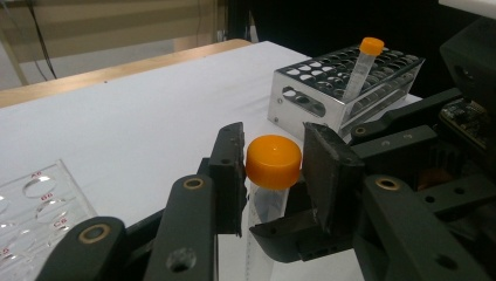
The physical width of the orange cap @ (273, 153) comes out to 2 centimetres.
